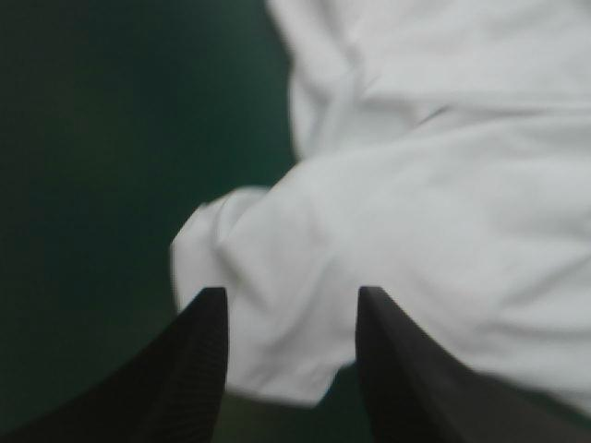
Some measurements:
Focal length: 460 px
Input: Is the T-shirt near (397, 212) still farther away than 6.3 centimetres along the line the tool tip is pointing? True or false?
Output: True.
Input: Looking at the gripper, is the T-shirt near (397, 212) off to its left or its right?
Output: Right.
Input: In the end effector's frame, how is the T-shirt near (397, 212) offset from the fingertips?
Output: Right by 6.0 centimetres / down by 2.8 centimetres / forward by 14.0 centimetres.
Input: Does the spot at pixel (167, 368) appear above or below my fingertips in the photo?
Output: Below.
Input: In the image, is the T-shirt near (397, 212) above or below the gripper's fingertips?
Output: Above.
